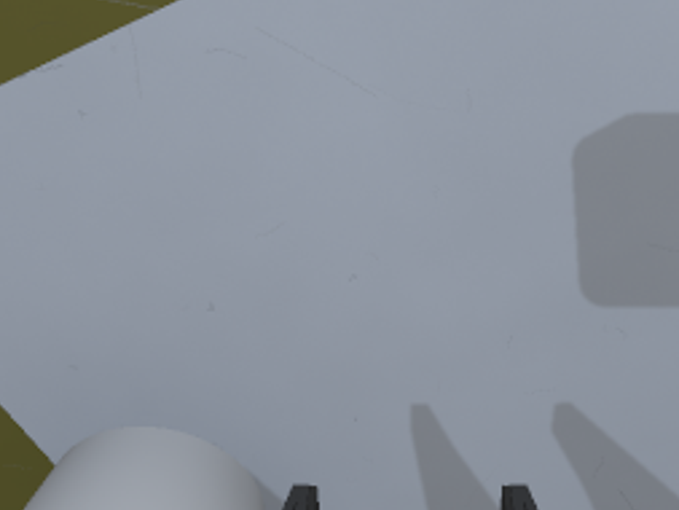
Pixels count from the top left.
the surface at column 162, row 148 depth value	17.6 centimetres
camera-to-surface at column 79, row 269 distance	19.1 centimetres
deeper of the surface at column 666, row 505 and the surface at column 143, row 226	the surface at column 666, row 505
foreground pick, the surface at column 264, row 323 vs the surface at column 240, row 52	the surface at column 240, row 52
